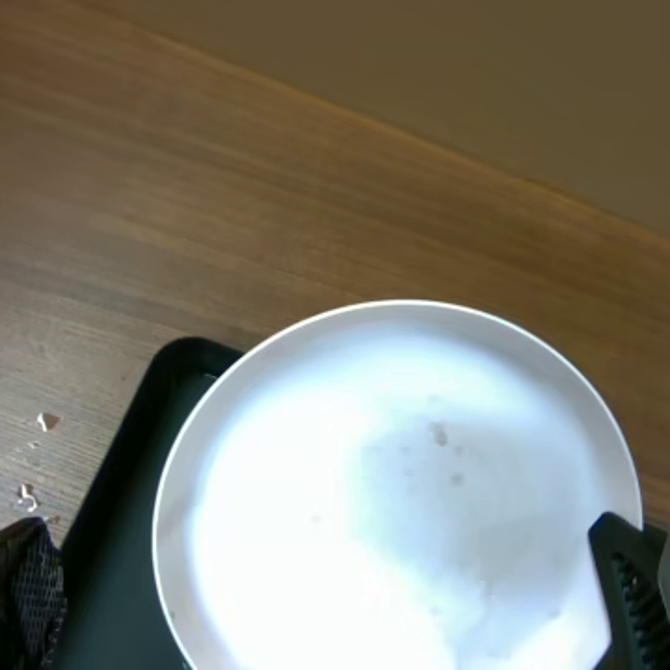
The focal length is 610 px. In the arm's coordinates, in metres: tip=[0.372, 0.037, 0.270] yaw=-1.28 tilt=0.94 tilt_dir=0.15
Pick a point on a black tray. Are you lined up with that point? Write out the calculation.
Black tray: at (114, 635)
Where the gripper would land, going straight down: (272, 606)
Error right in the image: about -0.076 m
Error up in the image: about -0.012 m
Image right, in the arm's axes = (cos(yaw), sin(yaw)) = (cos(-1.28), sin(-1.28)) = (0.287, -0.958)
Image up, in the arm's axes = (-sin(yaw), cos(yaw)) = (0.958, 0.287)
Move = error right * image right + error up * image up = -0.076 * (0.287, -0.958) + (-0.012) * (0.958, 0.287) = (-0.033, 0.069) m
New position = tip + move = (0.372, 0.037) + (-0.033, 0.069) = (0.339, 0.106) m
Distance to move = sqrt((-0.033)^2 + 0.069^2) = 0.076 m
Lined up (within 0.02 m)? 0.076 >= 0.02, so no
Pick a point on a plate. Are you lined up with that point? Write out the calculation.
Plate: at (401, 466)
Where the gripper would land, going straight down: (272, 606)
Error right in the image: about 0.046 m
Error up in the image: about 0.052 m
Image right, in the arm's axes = (cos(yaw), sin(yaw)) = (cos(-1.28), sin(-1.28)) = (0.287, -0.958)
Image up, in the arm's axes = (-sin(yaw), cos(yaw)) = (0.958, 0.287)
Move = error right * image right + error up * image up = 0.046 * (0.287, -0.958) + 0.052 * (0.958, 0.287) = (0.063, -0.029) m
New position = tip + move = (0.372, 0.037) + (0.063, -0.029) = (0.435, 0.008) m
Distance to move = sqrt(0.063^2 + (-0.029)^2) = 0.069 m
Lined up (within 0.02 m)? 0.069 >= 0.02, so no
